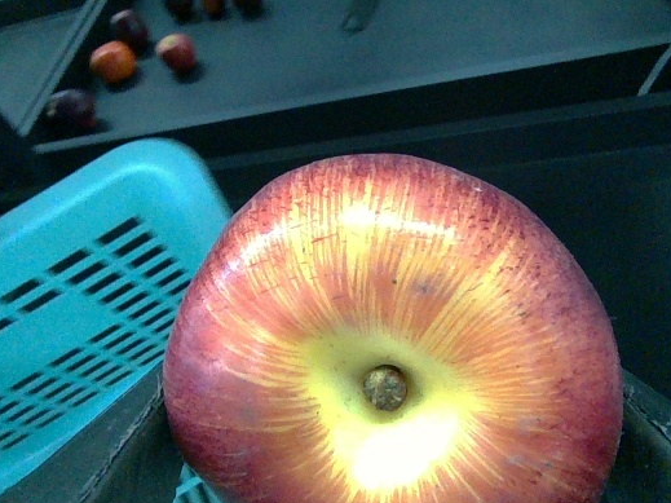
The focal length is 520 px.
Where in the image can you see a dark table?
(447, 43)

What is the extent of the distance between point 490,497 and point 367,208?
0.043m

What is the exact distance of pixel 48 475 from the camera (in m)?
0.066

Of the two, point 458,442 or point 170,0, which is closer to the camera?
point 458,442

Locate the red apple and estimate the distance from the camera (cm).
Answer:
(389, 366), 7.6 cm

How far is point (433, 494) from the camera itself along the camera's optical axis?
0.230 feet

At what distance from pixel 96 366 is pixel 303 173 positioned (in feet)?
1.055

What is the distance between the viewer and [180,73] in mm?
1047

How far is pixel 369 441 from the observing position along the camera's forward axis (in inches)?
2.96

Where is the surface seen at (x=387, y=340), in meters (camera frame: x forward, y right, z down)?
(0.072, 0.007, 0.013)

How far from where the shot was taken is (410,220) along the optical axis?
0.071 m

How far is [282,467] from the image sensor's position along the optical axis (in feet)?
0.242

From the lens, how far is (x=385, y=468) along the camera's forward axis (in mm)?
73

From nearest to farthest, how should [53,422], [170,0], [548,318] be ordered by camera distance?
[548,318], [53,422], [170,0]

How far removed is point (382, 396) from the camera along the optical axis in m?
0.075

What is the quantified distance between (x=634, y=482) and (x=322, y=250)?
2.27 inches

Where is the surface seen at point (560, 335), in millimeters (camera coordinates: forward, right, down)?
(69, 30, 11)

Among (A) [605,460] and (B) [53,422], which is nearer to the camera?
(A) [605,460]

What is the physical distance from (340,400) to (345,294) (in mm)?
17
